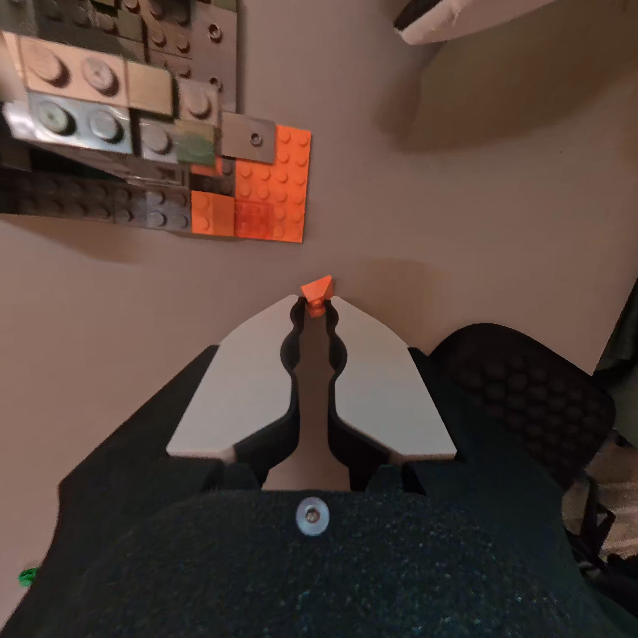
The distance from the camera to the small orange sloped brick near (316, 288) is 14.0 cm.
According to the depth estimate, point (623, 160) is 17.5 cm from the camera.
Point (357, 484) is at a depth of 19.6 cm.
